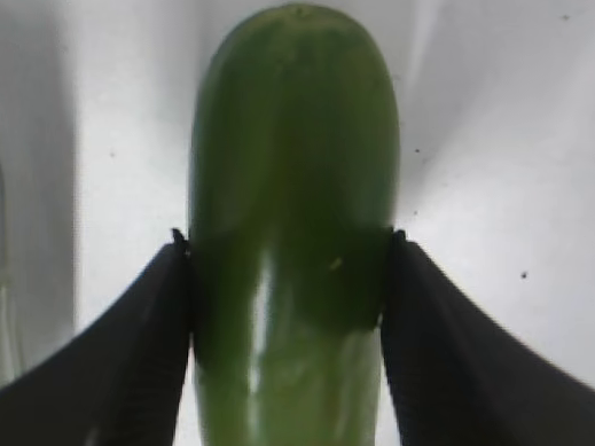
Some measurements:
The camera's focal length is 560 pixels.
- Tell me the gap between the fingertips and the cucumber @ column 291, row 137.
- Estimated at 36 millimetres.
